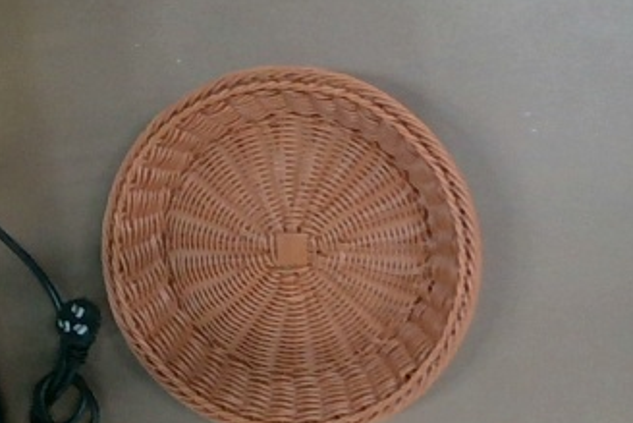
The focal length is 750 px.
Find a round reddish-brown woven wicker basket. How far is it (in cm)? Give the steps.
Location: (296, 240)
Endpoints: (105, 253), (479, 253)
Span in pixels = 479 − 105 = 374 px
Real span ≈ 28.9 cm
Distance from the camera = focal length × real span / span in pixels = 750 × 28.9 / 374 = 58.0 cm
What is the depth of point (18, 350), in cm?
66.1
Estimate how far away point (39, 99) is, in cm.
62.3
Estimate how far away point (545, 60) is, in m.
0.589
